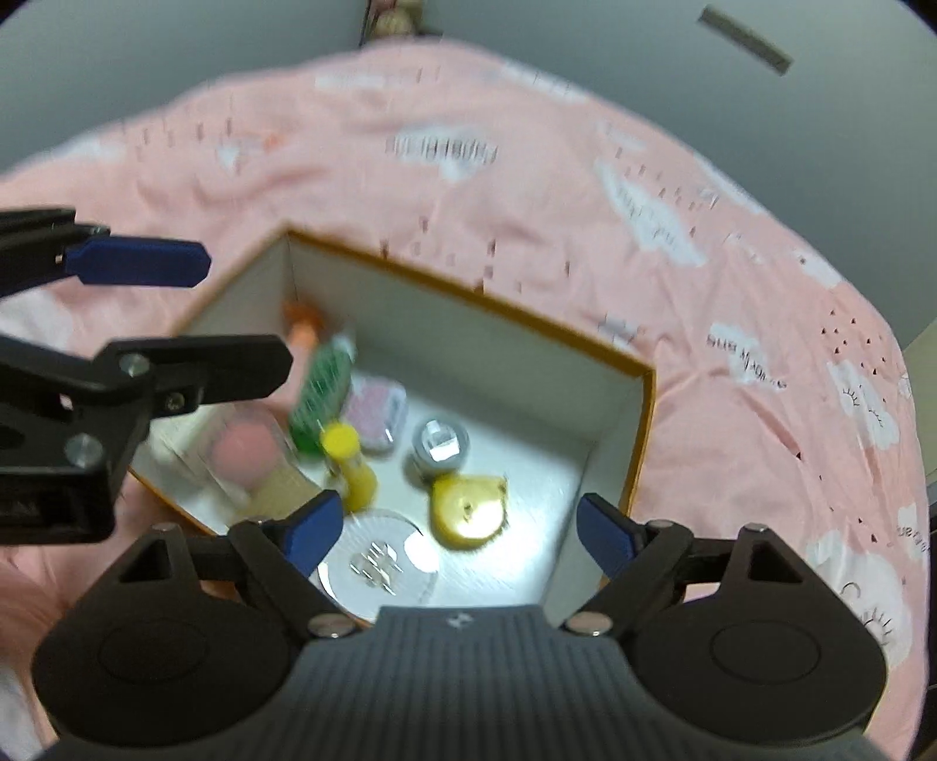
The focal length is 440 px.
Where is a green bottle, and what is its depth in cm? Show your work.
Position in the image: (327, 384)
Opposite edges: (303, 385), (344, 401)
Span in pixels = √((344 - 303)² + (401 - 385)²) = 44 px
True span ≈ 3.3 cm
Distance from the camera = focal length · true span / span in pixels = 440 · 3.3 / 44 = 33.0 cm
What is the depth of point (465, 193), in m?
0.532
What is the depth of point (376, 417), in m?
0.336
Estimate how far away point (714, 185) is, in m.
0.877
